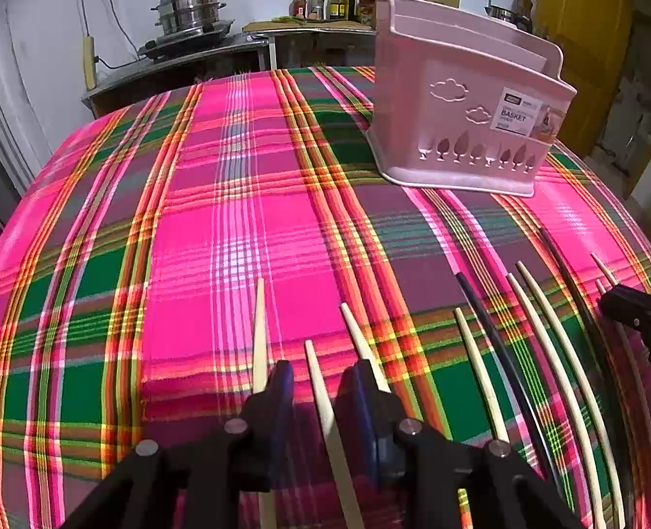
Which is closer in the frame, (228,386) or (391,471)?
(391,471)

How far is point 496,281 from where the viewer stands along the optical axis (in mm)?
155

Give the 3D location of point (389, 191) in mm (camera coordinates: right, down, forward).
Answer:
(44, -51, 201)

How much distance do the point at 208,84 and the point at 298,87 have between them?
163 millimetres

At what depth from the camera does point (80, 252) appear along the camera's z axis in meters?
0.169

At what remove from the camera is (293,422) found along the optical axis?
10.9cm

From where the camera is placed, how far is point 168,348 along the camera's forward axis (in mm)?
127

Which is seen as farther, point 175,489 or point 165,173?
point 165,173

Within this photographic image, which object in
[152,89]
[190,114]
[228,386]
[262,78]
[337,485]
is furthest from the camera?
[152,89]

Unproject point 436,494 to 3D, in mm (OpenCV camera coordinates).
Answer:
(24, 48, 46)

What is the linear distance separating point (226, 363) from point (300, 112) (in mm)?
269

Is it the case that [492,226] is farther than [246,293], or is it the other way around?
[492,226]

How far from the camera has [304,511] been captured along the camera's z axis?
86 mm

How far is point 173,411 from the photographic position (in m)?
0.108

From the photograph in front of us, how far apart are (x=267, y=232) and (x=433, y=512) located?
0.524 feet

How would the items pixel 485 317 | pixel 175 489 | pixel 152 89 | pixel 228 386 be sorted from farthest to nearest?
1. pixel 152 89
2. pixel 485 317
3. pixel 228 386
4. pixel 175 489

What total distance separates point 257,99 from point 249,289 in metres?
0.286

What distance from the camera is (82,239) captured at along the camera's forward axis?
6.95 inches

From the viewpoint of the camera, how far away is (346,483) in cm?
9.3

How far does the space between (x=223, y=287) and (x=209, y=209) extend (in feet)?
0.224

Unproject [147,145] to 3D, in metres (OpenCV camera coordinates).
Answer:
(-0.190, -0.134, 0.264)

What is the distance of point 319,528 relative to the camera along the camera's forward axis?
0.081m

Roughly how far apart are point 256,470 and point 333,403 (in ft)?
0.187
